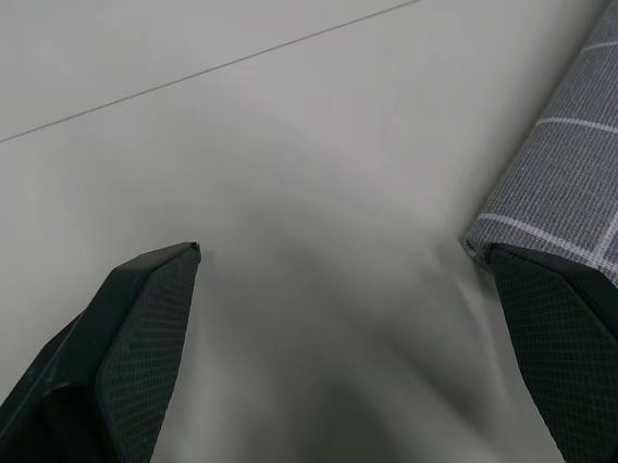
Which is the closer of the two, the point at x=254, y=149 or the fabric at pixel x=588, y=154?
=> Closer: the fabric at pixel x=588, y=154
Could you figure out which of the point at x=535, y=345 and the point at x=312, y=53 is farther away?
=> The point at x=312, y=53, by depth.
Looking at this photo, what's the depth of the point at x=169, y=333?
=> Somewhere near 8.3 centimetres.
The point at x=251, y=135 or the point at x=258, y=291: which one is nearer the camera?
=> The nearer one is the point at x=258, y=291.
